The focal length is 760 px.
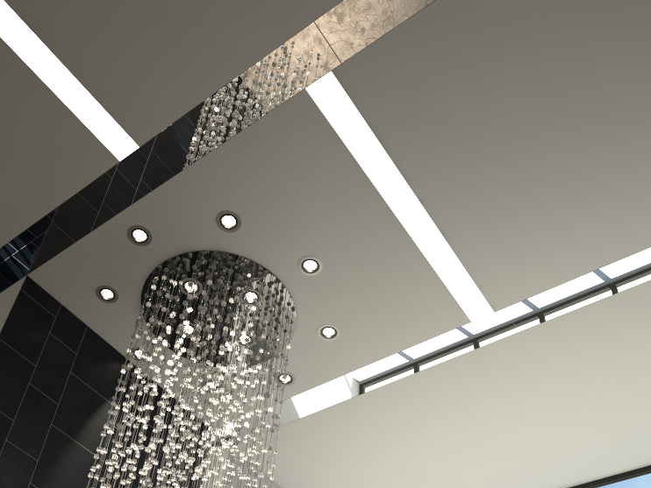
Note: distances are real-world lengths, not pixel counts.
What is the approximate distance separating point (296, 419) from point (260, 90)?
3257 millimetres

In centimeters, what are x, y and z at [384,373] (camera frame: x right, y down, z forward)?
(53, 113, 666)

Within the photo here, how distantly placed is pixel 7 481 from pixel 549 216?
426 centimetres

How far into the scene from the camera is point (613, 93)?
16.6 ft

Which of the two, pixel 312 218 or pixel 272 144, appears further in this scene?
pixel 312 218

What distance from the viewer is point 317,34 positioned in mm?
4922

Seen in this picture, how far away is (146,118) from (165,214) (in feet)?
2.45

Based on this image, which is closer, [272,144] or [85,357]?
[272,144]

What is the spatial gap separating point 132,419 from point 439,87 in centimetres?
288

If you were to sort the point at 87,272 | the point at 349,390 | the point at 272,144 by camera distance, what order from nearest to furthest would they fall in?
the point at 272,144 → the point at 87,272 → the point at 349,390

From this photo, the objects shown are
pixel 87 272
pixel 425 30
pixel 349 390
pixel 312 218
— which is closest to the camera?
pixel 425 30

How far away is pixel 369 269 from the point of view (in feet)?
19.6

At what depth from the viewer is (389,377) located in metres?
6.69

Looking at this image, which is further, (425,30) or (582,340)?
(582,340)

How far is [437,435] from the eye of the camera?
23.5 feet

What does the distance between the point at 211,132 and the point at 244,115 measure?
26 cm

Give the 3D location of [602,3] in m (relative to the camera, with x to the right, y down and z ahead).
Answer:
(1.52, -1.28, 4.75)

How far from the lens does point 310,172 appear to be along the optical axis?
5.48 meters

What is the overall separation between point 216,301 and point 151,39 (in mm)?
1796

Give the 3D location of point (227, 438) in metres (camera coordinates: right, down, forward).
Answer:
(-0.98, 1.92, 7.37)

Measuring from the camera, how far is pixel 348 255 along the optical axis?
232 inches

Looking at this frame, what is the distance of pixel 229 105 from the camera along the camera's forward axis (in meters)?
5.22

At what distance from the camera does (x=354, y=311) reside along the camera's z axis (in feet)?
20.5
